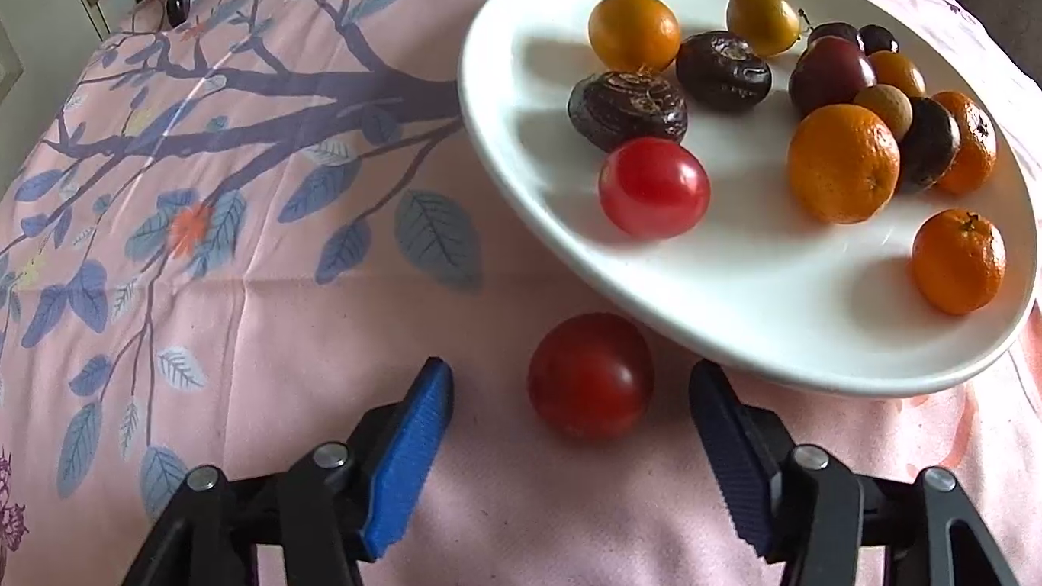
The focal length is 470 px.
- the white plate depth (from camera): 13.3 cm
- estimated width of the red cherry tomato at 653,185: 3.2 cm
